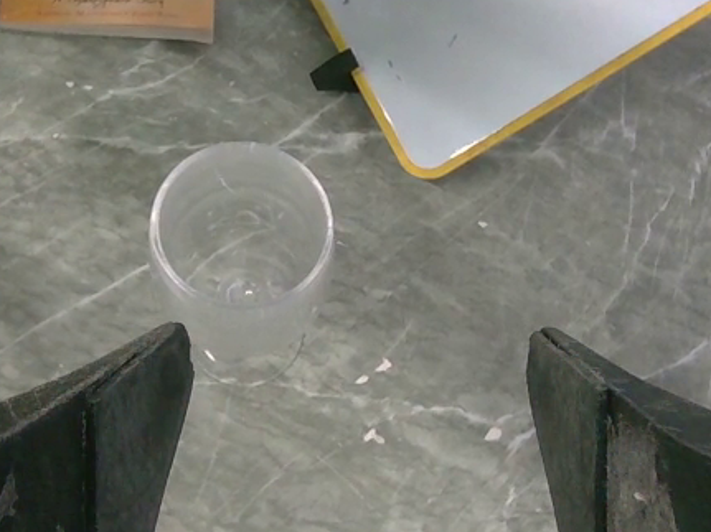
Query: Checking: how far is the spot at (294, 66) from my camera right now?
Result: Close to 43.2 cm.
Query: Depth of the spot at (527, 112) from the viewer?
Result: Close to 37.3 cm.
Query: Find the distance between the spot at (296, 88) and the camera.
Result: I'd say 42.8 cm.
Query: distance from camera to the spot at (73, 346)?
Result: That's 36.2 cm.
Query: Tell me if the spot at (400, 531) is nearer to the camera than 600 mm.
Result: yep
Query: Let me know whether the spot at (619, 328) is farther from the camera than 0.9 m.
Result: nope
